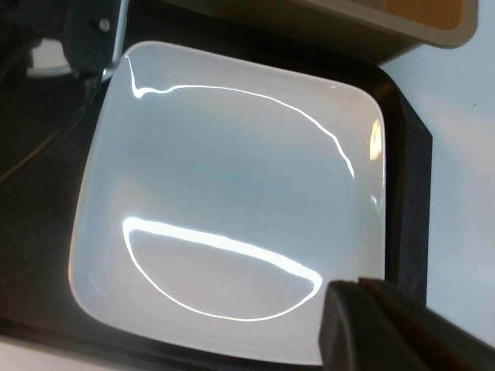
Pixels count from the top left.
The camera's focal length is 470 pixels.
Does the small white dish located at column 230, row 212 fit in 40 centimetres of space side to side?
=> Yes.
